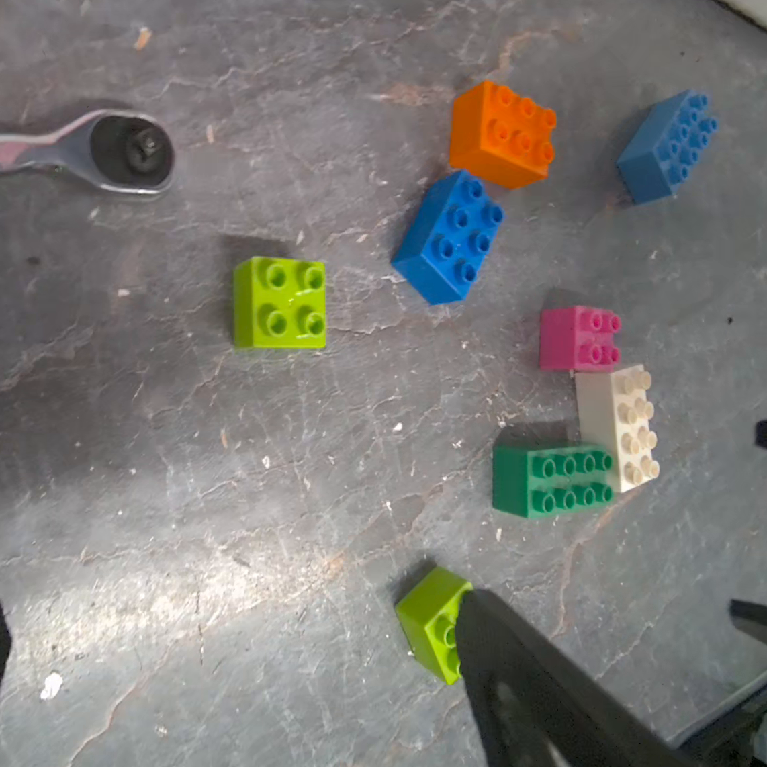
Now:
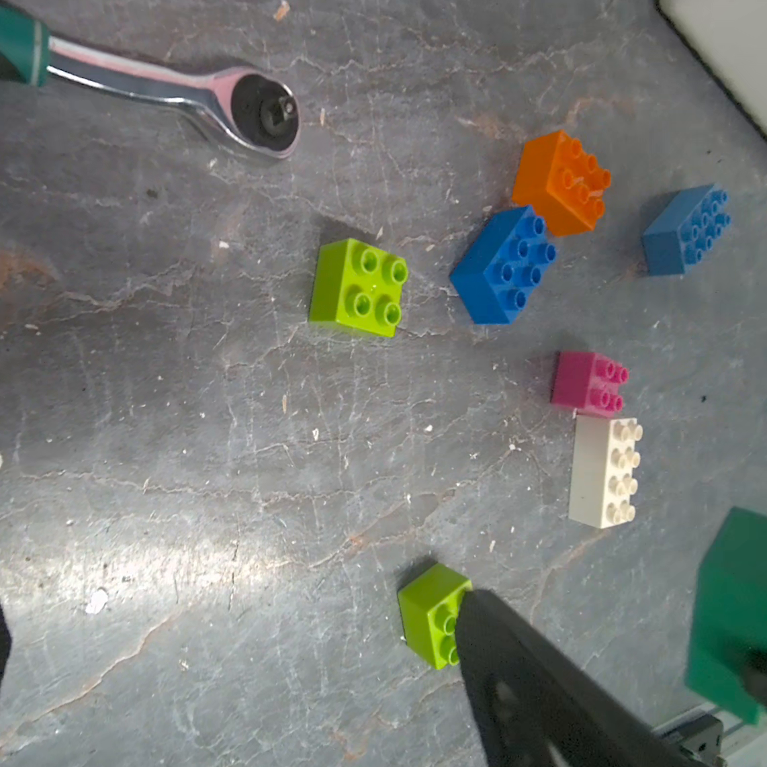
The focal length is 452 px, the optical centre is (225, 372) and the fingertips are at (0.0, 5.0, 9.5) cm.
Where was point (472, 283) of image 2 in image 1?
[414, 266]
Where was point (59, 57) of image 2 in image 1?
out of view
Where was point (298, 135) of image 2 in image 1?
[180, 162]
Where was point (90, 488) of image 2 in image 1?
[22, 572]
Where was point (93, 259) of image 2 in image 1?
out of view
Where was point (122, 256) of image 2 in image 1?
[12, 331]
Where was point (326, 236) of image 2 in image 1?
[238, 255]
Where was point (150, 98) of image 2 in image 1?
out of view
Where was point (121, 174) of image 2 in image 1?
out of view
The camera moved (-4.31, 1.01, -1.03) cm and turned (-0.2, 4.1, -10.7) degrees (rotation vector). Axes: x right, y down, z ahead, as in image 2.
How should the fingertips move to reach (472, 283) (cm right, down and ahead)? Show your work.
Same point in image 1: (414, 266)
Lens distortion: small
With the camera's turn undone = (414, 266) rotated by (0.2, -4.1, 10.7) degrees = (393, 300)
Shift in x = 393 - 472 = -79 px
Pixels from centre = 393 - 225 = 168 px
Depth = (focal length × move right - pixels from centre × move ahead) / shift = (452 × (-4.31) - 168 × (-1.03)) / (-79) = (-1948.12 - (-173.04)) / (-79) = -1775.08 / (-79) = 22.5 cm
Right of the camera ≈ 12.3 cm
Down from the camera ≈ -4.1 cm
Offset = (right, down, depth) - fingertips = (12.3, -4.1, 22.5) - (0.0, 5.0, 9.5) = (12.3, -9.1, 13.0) cm
Between the fingers? no
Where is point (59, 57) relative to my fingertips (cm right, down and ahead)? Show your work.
Same point in image 1: out of view, so can't triangulate
Estimated depth ≈ 13.5 cm
Right of the camera ≈ -5.0 cm
Down from the camera ≈ -8.8 cm
Offset = (right, down, depth) - fingertips = (-5.0, -8.8, 13.5) - (0.0, 5.0, 9.5) = (-5.0, -13.8, 4.0) cm
Between the fingers? no
